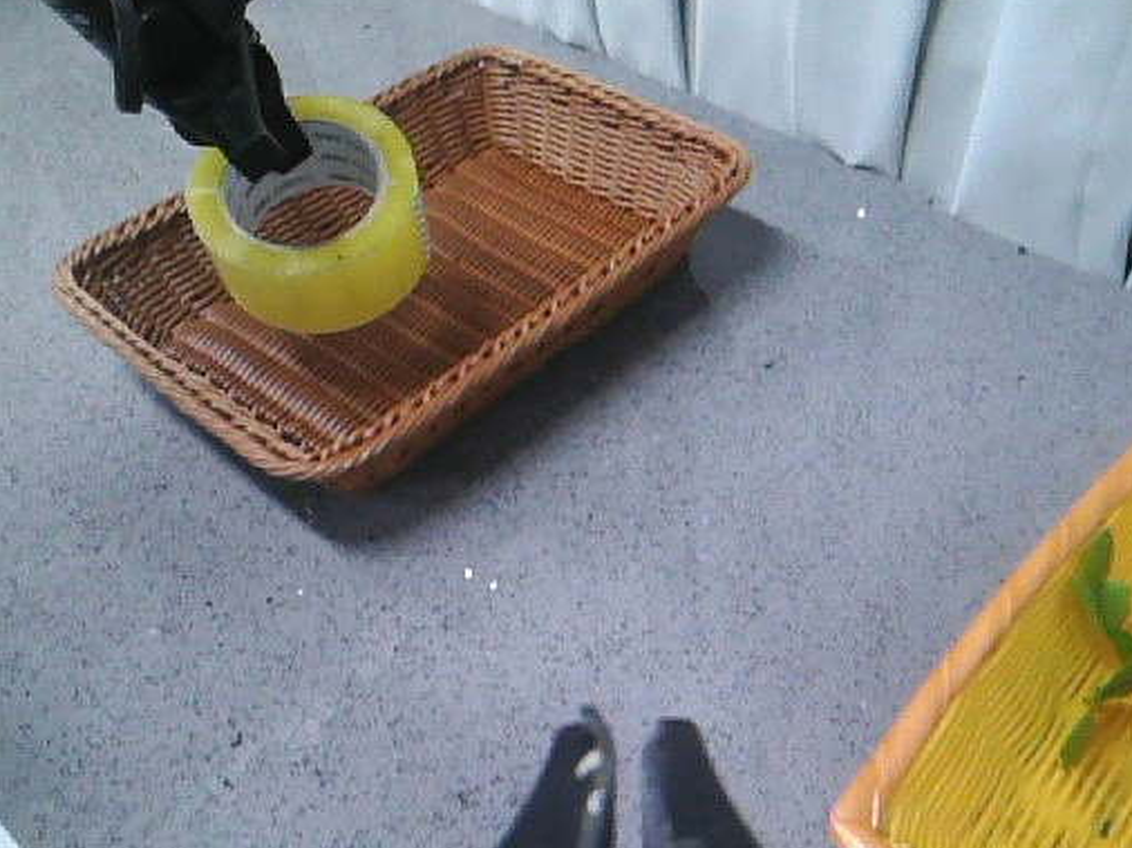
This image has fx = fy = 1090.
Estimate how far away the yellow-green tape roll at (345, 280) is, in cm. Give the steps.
Real size: about 10.2 cm
Edges: (220, 270), (412, 165)
Size in pixels = sqrt((412 - 220)^2 + (270 - 165)^2) = 219 px
Depth = focal length * real size / size in pixels = 1090 * 10.2 / 219 = 50.8 cm
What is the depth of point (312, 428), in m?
0.579
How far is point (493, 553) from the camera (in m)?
0.535
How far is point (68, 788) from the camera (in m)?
0.462
